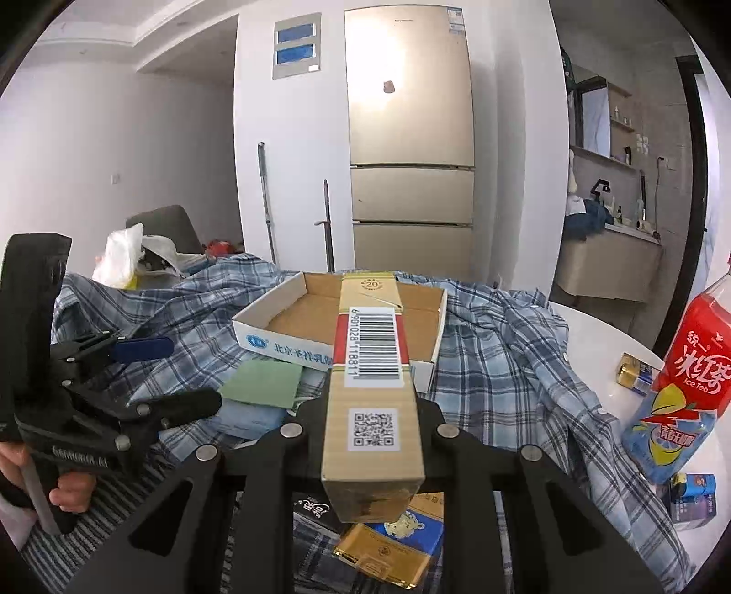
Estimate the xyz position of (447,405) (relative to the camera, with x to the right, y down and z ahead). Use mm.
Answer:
(81, 98, 253)

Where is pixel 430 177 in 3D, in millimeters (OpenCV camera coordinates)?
(272, -527, 1051)

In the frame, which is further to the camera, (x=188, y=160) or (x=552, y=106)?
(x=188, y=160)

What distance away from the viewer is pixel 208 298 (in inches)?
17.20

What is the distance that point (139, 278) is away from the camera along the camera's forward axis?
17.64 inches

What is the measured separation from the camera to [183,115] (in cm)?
212.0

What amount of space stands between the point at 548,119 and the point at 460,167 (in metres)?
0.549

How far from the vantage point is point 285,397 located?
0.236 metres

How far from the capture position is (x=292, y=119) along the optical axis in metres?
1.453

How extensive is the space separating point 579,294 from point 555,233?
391mm

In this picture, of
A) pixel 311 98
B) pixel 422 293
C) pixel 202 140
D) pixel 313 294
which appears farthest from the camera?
pixel 202 140

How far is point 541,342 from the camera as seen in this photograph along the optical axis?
26.9 centimetres

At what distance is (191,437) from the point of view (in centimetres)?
20.6

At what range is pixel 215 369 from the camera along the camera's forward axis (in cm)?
30.2

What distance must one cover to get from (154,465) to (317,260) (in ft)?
5.818

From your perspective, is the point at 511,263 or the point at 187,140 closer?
the point at 511,263

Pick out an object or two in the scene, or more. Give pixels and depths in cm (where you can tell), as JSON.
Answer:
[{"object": "pale blue tissue pack", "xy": [249, 421], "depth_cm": 20.9}, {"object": "open cardboard tray", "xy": [283, 341], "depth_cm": 29.6}, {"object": "green card", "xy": [263, 382], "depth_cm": 25.6}, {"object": "iced tea bottle", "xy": [681, 389]}, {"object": "blue plaid cloth", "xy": [512, 366], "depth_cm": 28.5}, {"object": "bare white bench", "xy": [603, 338], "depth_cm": 33.0}]

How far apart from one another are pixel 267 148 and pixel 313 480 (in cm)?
195.1
